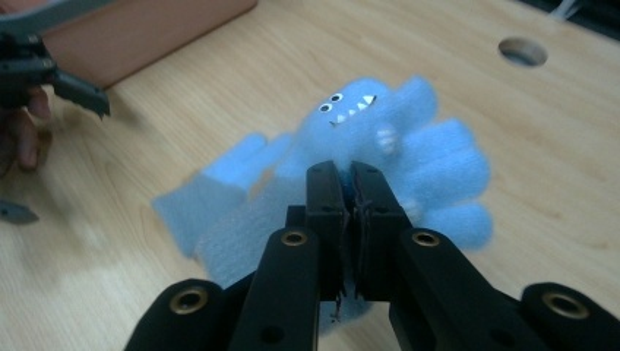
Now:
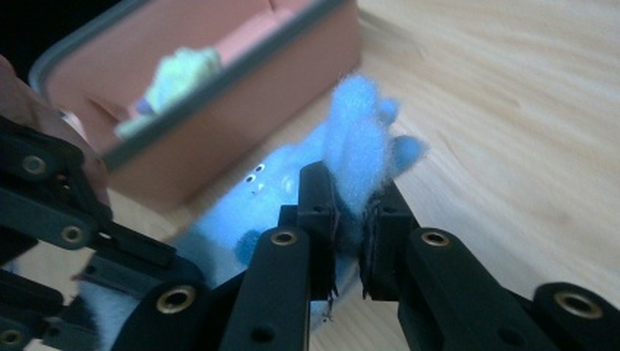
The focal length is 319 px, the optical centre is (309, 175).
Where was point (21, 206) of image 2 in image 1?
moved
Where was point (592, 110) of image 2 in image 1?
[401, 43]
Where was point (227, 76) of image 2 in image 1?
out of view
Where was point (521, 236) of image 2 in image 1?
hidden
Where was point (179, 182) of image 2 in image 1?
[98, 67]
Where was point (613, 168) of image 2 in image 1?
[406, 73]
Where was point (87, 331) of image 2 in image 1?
on the gripper
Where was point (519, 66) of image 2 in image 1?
[364, 16]
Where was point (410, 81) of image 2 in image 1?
[293, 19]
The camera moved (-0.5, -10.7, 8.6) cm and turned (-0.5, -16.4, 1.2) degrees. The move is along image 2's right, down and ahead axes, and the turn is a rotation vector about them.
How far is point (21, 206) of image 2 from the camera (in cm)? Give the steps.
Match in image 1: it moved, so can't triangulate
Estimated depth ≈ 8.9 cm
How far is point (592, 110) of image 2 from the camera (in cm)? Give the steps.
Match in image 1: (401, 43)
Lens distortion: small
With the camera's turn undone = (401, 43) rotated by (0.5, 16.4, -1.2) degrees = (509, 18)
Disparity in y = 18 − 110 = -92 px
Pixels from centre = 18 − 175 = -157 px
Depth = (focal length × move down − pixels from centre × move ahead) / disparity = (319 × (-10.7) − (-157) × 8.6) / (-92) = (-3413.3 − (-1350.2)) / (-92) = -2063.1 / (-92) = 22.4 cm
